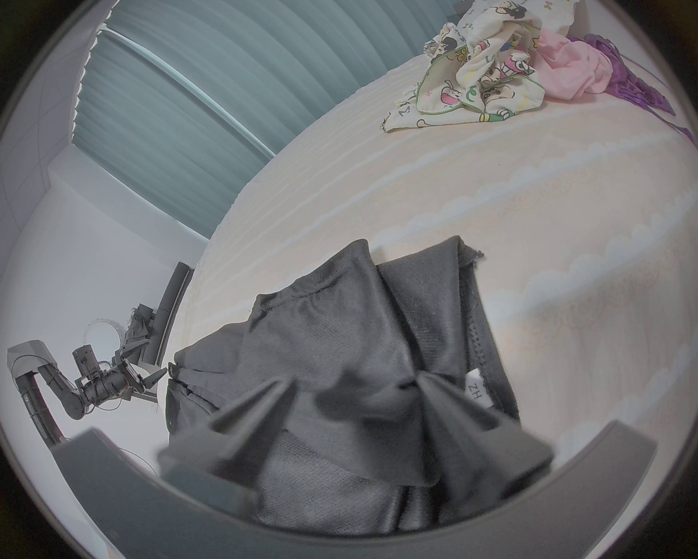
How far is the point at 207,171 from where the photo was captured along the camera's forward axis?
135.0cm

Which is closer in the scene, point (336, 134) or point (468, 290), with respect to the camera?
point (468, 290)

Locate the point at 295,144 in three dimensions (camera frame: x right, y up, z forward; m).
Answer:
(-0.253, 0.642, 0.763)

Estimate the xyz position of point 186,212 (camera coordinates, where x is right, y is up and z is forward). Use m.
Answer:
(-1.877, 0.778, 1.691)

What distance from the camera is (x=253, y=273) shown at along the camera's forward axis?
28.4 centimetres

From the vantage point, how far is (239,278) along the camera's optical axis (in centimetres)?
32.1

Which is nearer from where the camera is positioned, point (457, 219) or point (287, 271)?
point (457, 219)

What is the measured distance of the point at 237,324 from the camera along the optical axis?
0.809ft

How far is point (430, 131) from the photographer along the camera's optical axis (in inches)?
7.16

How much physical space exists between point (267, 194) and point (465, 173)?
1.803 feet

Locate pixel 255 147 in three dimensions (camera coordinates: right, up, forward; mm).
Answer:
(-755, 1064, 1233)

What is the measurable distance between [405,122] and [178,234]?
2705mm

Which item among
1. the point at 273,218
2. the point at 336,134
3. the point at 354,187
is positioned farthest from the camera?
the point at 336,134

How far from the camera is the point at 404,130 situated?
0.707 feet

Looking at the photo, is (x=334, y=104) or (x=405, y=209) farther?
(x=334, y=104)

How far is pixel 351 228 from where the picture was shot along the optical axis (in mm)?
180

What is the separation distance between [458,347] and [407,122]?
0.273 meters

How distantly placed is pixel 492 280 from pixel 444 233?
0.046 metres

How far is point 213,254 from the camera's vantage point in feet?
2.249

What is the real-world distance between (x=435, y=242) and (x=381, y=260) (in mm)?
41

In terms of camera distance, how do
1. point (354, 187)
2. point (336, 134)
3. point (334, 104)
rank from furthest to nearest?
point (334, 104) > point (336, 134) > point (354, 187)

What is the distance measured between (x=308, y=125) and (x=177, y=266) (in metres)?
2.069

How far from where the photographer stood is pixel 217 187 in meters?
1.509
